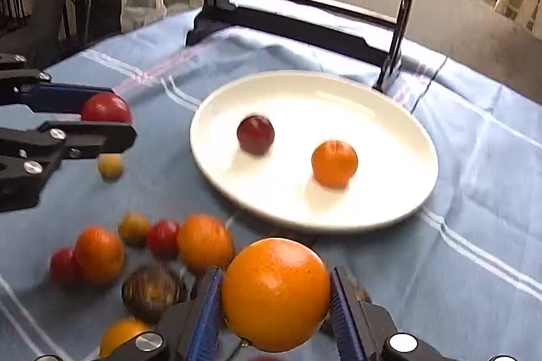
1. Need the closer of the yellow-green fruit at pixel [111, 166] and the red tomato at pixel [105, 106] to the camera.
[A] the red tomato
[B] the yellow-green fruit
[A] the red tomato
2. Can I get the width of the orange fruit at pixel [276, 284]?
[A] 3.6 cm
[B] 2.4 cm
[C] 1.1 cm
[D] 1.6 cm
[A] 3.6 cm
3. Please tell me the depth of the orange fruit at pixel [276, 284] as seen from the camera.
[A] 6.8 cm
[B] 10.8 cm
[B] 10.8 cm
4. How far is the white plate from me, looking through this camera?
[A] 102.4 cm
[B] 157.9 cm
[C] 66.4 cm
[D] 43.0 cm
[D] 43.0 cm
